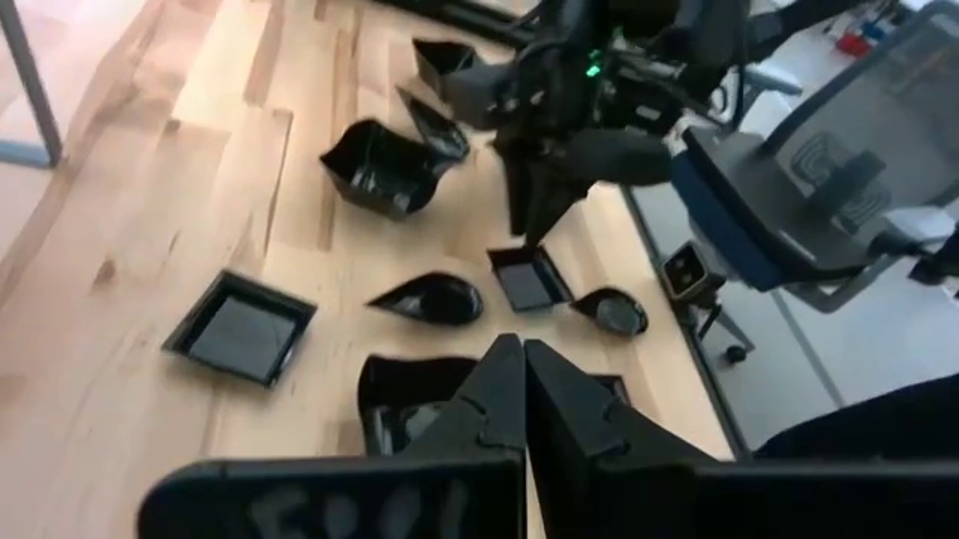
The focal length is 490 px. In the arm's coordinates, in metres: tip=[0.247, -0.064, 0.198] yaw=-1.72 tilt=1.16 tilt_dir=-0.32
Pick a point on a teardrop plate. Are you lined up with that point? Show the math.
Teardrop plate: pixel (432, 298)
Where the gripper would land, going straight down: below the image
Error right in the image ~ 0.020 m
Error up in the image ~ 0.176 m
Image right, in the arm's axes = (cos(yaw), sin(yaw)) = (cos(-1.72), sin(-1.72)) = (-0.149, -0.989)
Image up, in the arm's axes = (-sin(yaw), cos(yaw)) = (0.989, -0.149)
Move = error right * image right + error up * image up = 0.020 * (-0.149, -0.989) + 0.176 * (0.989, -0.149) = (0.171, -0.046) m
Goal = tip + move = (0.247, -0.064) + (0.171, -0.046) = (0.418, -0.110) m
Length of the move = sqrt(0.171**2 + (-0.046)**2) = 0.177 m
Lined up (within 0.02 m)? 0.177 >= 0.02, so no
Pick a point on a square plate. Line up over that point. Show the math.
Square plate: pixel (240, 327)
Where the gripper would land, going straight down: below the image
Error right in the image ~ -0.095 m
Error up in the image ~ 0.119 m
Image right, in the arm's axes = (cos(yaw), sin(yaw)) = (cos(-1.72), sin(-1.72)) = (-0.149, -0.989)
Image up, in the arm's axes = (-sin(yaw), cos(yaw)) = (0.989, -0.149)
Move = error right * image right + error up * image up = -0.095 * (-0.149, -0.989) + 0.119 * (0.989, -0.149) = (0.132, 0.076) m
Goal = tip + move = (0.247, -0.064) + (0.132, 0.076) = (0.379, 0.012) m
Length of the move = sqrt(0.132**2 + 0.076**2) = 0.152 m
Lined up before moving (within 0.02 m)? 0.152 >= 0.02, so no
